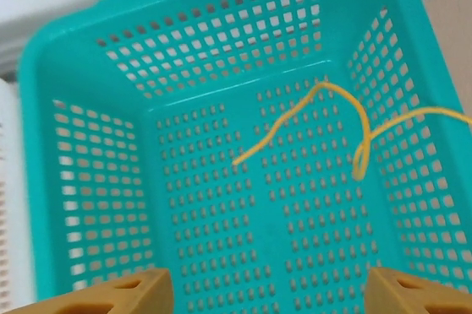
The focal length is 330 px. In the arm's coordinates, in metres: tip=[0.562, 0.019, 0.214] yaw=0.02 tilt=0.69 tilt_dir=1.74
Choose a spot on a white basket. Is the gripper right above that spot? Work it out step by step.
White basket: at (16, 275)
Going straight down, the gripper lands at: (299, 251)
Gap right in the picture ≈ -0.164 m
Gap up in the picture ≈ -0.012 m
Picture right, in the arm's axes = (cos(yaw), sin(yaw)) = (cos(0.02), sin(0.02)) = (1.000, 0.020)
Picture up, in the arm's axes = (-sin(yaw), cos(yaw)) = (-0.020, 1.000)
Move = gap right × picture right + gap up × picture up = -0.164 × (1.000, 0.020) + (-0.012) × (-0.020, 1.000) = (-0.164, -0.015) m
Target = tip + move = (0.562, 0.019) + (-0.164, -0.015) = (0.398, 0.004) m
Length of the move = √((-0.164)² + (-0.015)²) = 0.165 m
Lined up (within 0.02 m)? 0.165 ≥ 0.02, so no
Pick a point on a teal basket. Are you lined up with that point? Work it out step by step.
Teal basket: at (149, 87)
Going straight down, the gripper lands at: (299, 251)
Gap right in the picture ≈ -0.128 m
Gap up in the picture ≈ 0.141 m
Picture right, in the arm's axes = (cos(yaw), sin(yaw)) = (cos(0.02), sin(0.02)) = (1.000, 0.020)
Picture up, in the arm's axes = (-sin(yaw), cos(yaw)) = (-0.020, 1.000)
Move = gap right × picture right + gap up × picture up = -0.128 × (1.000, 0.020) + 0.141 × (-0.020, 1.000) = (-0.131, 0.138) m
Target = tip + move = (0.562, 0.019) + (-0.131, 0.138) = (0.431, 0.157) m
Length of the move = √((-0.131)² + 0.138²) = 0.190 m
Lined up (within 0.02 m)? 0.190 ≥ 0.02, so no
